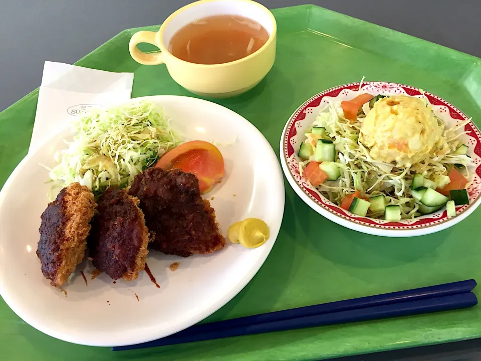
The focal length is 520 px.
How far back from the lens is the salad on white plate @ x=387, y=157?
343 millimeters
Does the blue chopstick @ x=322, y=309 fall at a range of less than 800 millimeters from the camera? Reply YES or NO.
YES
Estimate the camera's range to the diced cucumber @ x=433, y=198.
323 millimeters
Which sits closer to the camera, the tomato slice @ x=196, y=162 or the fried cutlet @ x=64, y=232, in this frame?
The fried cutlet
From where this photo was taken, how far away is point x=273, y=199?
343 millimeters
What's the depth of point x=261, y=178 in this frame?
358 millimeters
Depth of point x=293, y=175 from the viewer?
338 millimeters
